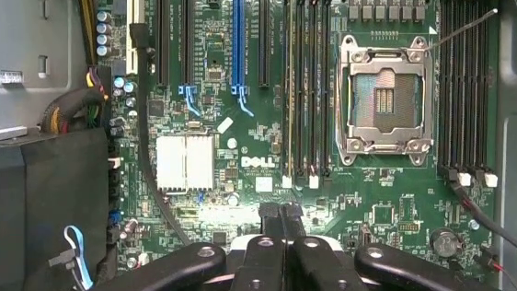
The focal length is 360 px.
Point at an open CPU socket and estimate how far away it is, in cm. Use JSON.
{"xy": [383, 93], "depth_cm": 28.7}
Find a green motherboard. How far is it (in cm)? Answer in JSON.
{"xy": [239, 144], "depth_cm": 29.2}
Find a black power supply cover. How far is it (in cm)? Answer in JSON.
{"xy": [38, 208], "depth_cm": 18.9}
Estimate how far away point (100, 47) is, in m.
0.28
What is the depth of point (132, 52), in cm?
27.9
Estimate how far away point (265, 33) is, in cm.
28.6
